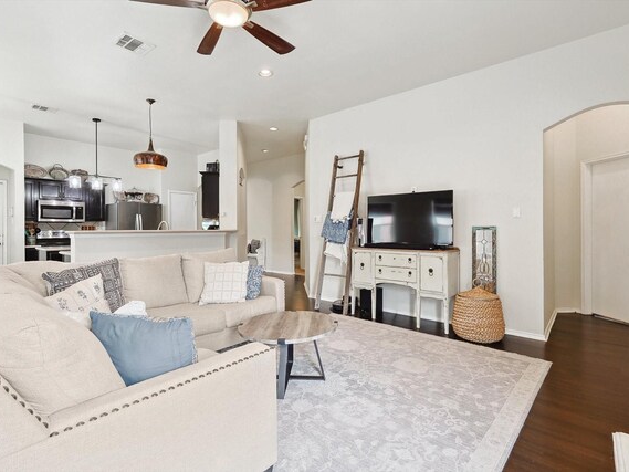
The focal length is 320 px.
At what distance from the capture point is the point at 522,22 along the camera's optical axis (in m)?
2.89

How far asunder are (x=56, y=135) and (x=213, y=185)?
3148mm

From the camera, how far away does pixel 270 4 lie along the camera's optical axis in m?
2.21

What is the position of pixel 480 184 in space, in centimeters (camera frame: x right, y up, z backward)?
(190, 59, -378)

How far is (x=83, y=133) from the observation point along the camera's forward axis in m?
6.02

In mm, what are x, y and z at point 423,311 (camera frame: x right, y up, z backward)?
(1397, -966, -4204)

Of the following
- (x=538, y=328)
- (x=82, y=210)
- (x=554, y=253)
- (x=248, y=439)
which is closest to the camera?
(x=248, y=439)

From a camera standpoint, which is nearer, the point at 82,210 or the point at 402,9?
the point at 402,9

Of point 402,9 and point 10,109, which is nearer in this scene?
point 402,9

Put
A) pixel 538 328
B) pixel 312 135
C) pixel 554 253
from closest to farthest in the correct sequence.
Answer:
pixel 538 328 < pixel 554 253 < pixel 312 135

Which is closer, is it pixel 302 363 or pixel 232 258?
pixel 302 363

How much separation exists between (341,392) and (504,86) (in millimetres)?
3581

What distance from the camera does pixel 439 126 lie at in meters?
4.07

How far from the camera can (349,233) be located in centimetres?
457

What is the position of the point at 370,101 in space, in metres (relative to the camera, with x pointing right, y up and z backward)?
(0.79, 1.91, -4.61)

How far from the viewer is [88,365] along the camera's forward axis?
97 cm

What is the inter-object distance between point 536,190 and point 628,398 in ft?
6.43

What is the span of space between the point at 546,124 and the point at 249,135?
184 inches

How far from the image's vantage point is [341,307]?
4.56 meters

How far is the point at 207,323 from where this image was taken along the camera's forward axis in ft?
8.50

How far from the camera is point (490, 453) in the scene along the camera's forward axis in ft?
5.50

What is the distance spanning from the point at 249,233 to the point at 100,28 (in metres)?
6.17

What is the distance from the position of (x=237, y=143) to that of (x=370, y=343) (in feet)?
12.8
